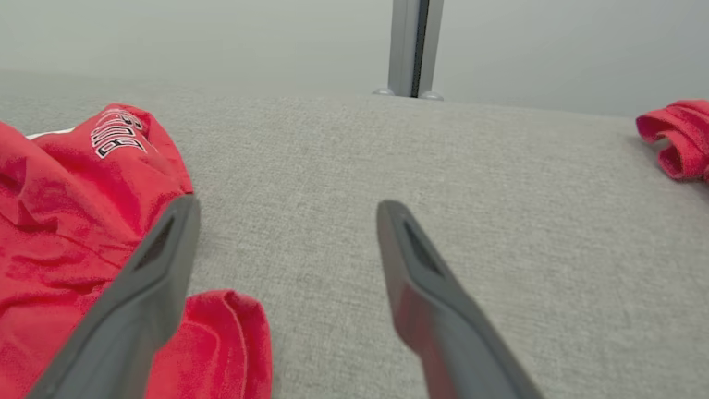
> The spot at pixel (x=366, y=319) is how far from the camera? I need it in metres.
Around 0.189 m.
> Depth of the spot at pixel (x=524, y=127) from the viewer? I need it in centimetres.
Around 33.9 cm.
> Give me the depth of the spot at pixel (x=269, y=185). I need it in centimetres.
Around 25.9 cm.
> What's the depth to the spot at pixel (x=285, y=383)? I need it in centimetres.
Around 16.5 cm.
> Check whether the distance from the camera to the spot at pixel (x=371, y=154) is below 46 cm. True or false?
True.
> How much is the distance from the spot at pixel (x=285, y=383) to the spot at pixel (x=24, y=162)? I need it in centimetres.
Around 16.6 cm.
